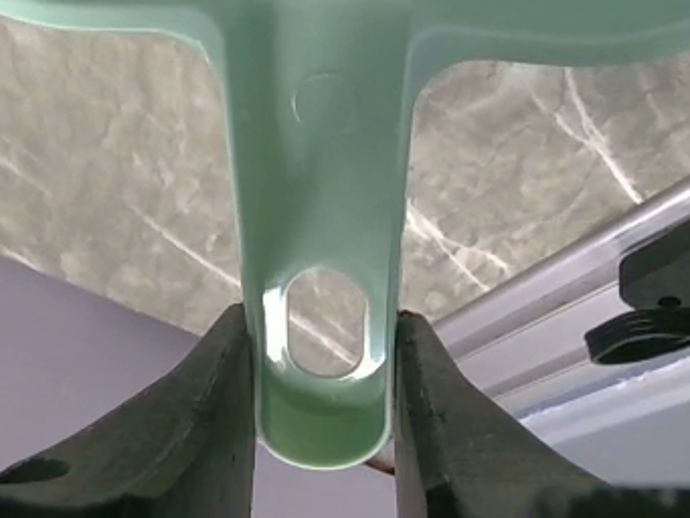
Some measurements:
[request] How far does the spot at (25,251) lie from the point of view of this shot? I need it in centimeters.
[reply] 28.5 centimeters.
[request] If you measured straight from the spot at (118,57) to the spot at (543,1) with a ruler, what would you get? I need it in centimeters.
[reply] 11.9 centimeters.
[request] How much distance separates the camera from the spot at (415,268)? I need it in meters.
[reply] 0.246 meters.
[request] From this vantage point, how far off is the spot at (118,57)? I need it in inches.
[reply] 7.6 inches.
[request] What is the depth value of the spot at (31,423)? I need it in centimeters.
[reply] 31.6 centimeters.
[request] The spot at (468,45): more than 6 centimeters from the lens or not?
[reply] Yes.
